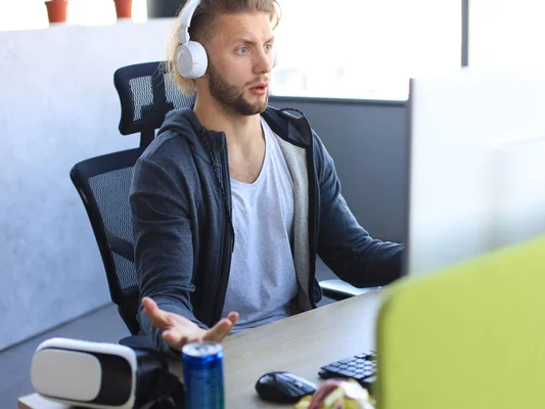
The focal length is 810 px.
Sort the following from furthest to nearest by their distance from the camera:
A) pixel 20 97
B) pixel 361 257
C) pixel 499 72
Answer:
1. pixel 20 97
2. pixel 361 257
3. pixel 499 72

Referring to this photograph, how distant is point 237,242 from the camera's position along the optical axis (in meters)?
1.73

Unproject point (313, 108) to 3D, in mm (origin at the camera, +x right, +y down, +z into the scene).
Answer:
(168, -392, 3338)

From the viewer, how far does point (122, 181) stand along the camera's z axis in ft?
6.61

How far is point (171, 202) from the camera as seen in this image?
1.61 metres

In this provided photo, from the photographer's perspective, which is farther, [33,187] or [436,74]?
[33,187]

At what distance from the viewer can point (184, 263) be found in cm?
154

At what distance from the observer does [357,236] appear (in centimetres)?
187

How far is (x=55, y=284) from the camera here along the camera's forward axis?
127 inches

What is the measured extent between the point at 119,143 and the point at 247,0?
1798 mm

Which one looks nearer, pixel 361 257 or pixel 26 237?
pixel 361 257

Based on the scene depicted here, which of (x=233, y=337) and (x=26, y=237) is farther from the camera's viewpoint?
(x=26, y=237)

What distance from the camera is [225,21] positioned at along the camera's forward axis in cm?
175

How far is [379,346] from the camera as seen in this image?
69 centimetres

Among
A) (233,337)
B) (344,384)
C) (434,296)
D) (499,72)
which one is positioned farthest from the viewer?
(233,337)

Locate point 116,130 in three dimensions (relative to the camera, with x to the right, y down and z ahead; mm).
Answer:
(-656, -311, 3420)

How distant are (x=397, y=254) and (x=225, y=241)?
0.38 metres

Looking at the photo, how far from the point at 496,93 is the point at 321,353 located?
599 mm

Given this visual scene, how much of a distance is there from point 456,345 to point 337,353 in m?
0.59

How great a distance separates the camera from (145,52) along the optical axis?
351 centimetres

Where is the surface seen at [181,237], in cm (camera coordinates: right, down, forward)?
(-18, 6, 157)

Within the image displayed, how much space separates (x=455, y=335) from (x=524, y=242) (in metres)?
0.14

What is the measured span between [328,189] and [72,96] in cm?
164
